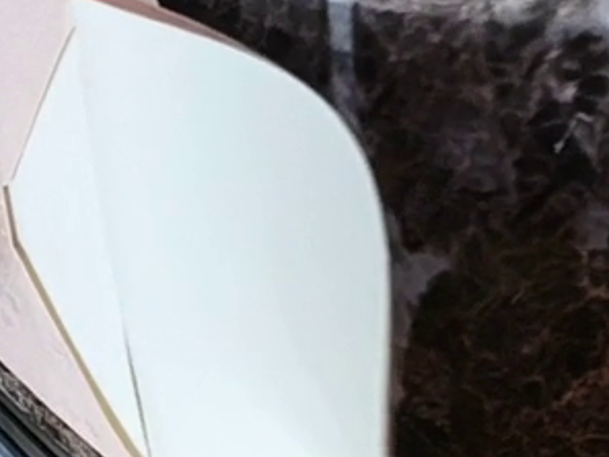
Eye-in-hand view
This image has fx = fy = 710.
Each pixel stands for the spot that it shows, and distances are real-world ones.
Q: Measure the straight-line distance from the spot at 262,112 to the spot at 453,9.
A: 3.1 centimetres
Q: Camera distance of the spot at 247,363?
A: 12.0 centimetres
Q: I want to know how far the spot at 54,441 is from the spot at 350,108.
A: 21.2 centimetres
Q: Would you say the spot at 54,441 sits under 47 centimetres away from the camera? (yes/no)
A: yes
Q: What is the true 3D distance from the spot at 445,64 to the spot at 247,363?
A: 6.7 centimetres
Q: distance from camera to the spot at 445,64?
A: 7.2 centimetres
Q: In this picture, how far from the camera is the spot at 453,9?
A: 6.9 centimetres
